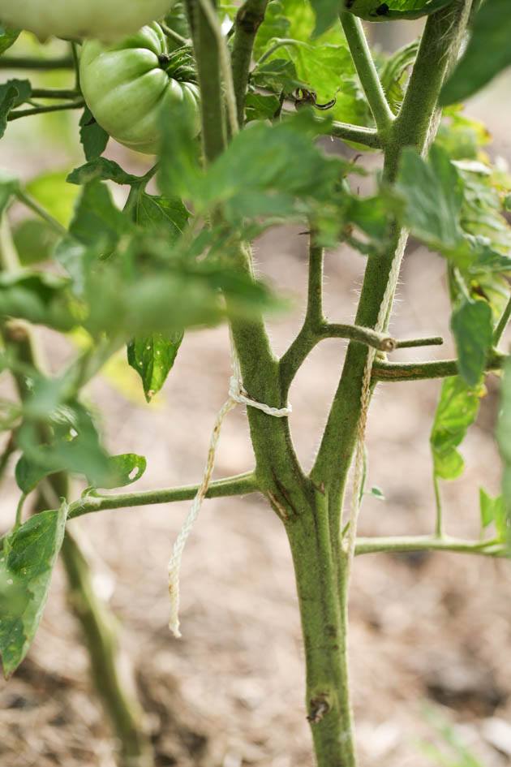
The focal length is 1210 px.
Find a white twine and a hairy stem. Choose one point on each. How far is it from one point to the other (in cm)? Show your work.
White twine: pixel (367, 402), depth ~ 47.1 cm
Hairy stem: pixel (163, 496), depth ~ 46.7 cm
Gap across the image ~ 8.7 cm
Depth gap = 47.1 - 46.7 = 0.4 cm
Distance = sqrt(gap across the image**2 + depth gap**2) = sqrt(8.7**2 + 0.4**2) = 8.7 cm
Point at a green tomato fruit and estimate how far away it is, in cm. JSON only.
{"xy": [135, 86], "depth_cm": 43.4}
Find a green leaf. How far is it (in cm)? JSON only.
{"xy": [272, 173], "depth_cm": 33.0}
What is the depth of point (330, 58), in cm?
49.7
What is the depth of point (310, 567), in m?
0.494
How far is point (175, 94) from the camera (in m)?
0.449
